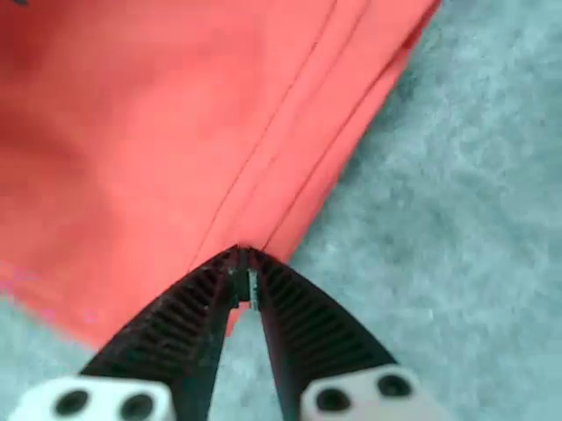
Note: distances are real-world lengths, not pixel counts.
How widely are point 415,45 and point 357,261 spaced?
83 mm

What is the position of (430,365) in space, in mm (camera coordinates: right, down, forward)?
(72, 74, 186)

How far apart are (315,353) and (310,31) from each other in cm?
9.3

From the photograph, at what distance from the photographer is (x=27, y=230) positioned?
155 millimetres

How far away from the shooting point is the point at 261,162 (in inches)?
5.46

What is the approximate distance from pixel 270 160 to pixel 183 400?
0.267 ft

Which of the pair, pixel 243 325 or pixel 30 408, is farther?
pixel 243 325

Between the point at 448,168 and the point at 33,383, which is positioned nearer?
the point at 448,168

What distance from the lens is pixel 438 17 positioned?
122 millimetres

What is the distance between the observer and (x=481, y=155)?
142mm

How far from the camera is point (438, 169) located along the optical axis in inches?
5.69

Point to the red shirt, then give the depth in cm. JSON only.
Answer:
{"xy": [132, 132], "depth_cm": 14.5}

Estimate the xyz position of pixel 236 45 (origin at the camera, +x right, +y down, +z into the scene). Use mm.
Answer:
(-13, -52, 130)

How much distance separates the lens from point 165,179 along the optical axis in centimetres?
14.9

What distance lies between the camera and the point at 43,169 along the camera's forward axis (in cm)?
15.0

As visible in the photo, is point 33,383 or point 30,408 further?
point 33,383

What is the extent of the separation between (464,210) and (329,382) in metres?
0.101

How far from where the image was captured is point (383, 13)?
0.383 ft
